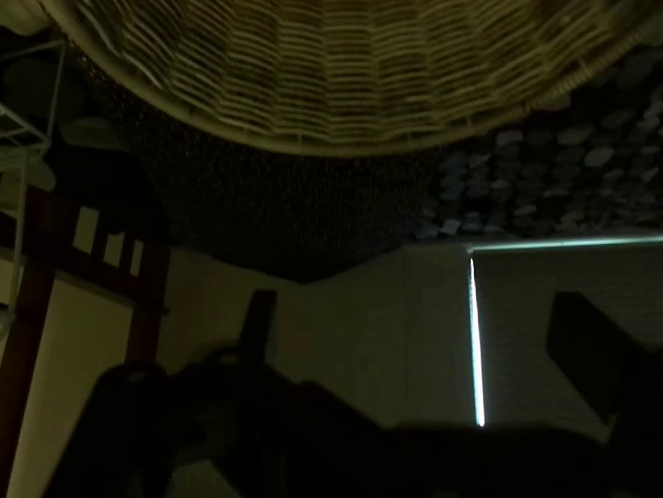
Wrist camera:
How far does the spot at pixel (452,417) lie from the point of view of this shot? A rough figure will do.
Answer:
Roughly 117 cm
Which one is deeper in the image, the spot at pixel (374,380) or the spot at pixel (270,342)?
Answer:
The spot at pixel (374,380)
Quick one: the spot at pixel (532,171) or the spot at pixel (83,319), which is farther out from the camera?
Answer:
The spot at pixel (83,319)
From this vantage point, how far off is the spot at pixel (365,32)? A rough figure will do.
Answer:
Roughly 36 cm
i need the depth for the spot at pixel (380,333)
A rough figure will do.
Answer:
Roughly 125 cm
